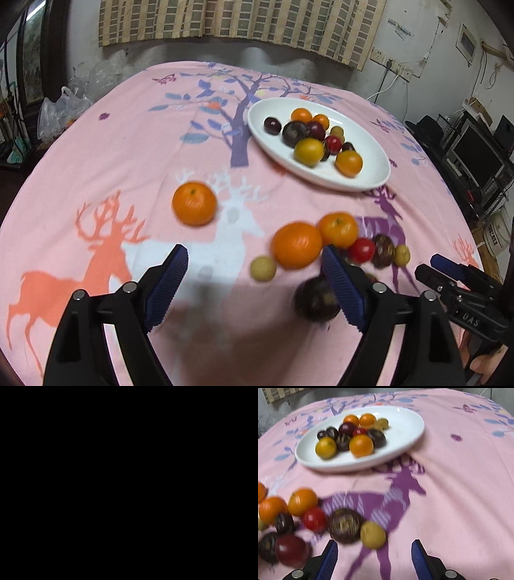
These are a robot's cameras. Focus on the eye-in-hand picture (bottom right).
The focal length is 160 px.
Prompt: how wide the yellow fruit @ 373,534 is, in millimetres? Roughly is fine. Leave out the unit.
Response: 26

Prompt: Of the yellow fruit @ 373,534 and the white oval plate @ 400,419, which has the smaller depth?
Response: yellow fruit

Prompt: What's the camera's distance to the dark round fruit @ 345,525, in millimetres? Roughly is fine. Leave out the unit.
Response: 163

